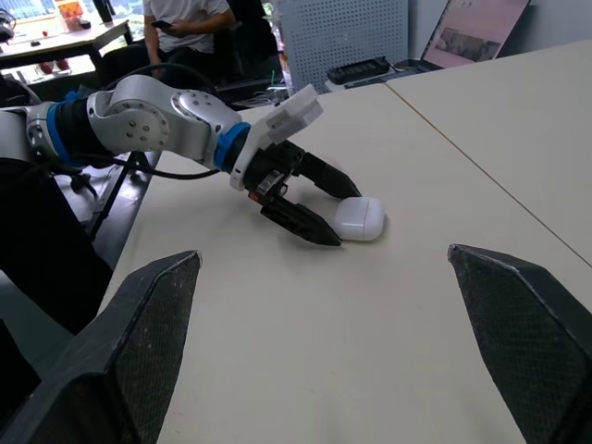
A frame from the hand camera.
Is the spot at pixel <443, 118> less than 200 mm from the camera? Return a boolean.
False

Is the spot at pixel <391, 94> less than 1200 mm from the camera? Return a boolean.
True

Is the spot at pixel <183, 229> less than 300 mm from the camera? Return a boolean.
False

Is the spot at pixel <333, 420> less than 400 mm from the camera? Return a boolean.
True

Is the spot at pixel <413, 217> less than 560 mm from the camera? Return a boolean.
True

